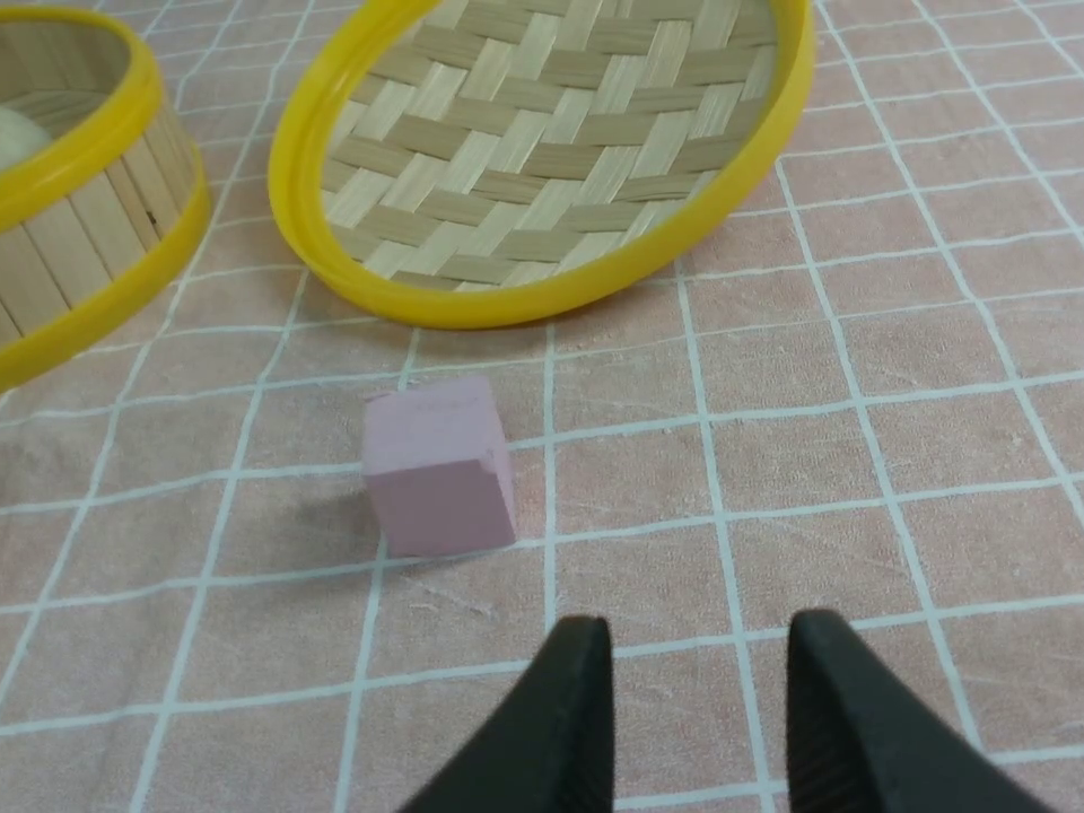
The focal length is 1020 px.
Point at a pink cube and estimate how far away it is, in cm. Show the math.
Pixel: (433, 453)
Edges: (421, 387), (453, 553)
Size in the image = sqrt((453 - 421)^2 + (553 - 387)^2) = 169 px
Physical size: about 4.7 cm
Distance = focal length * physical size / size in the image = 1020 * 4.7 / 169 = 28.4 cm
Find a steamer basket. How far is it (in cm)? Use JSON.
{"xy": [527, 139], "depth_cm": 42.7}
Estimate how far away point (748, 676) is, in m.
0.25
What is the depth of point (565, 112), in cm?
42.9
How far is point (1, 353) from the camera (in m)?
0.36
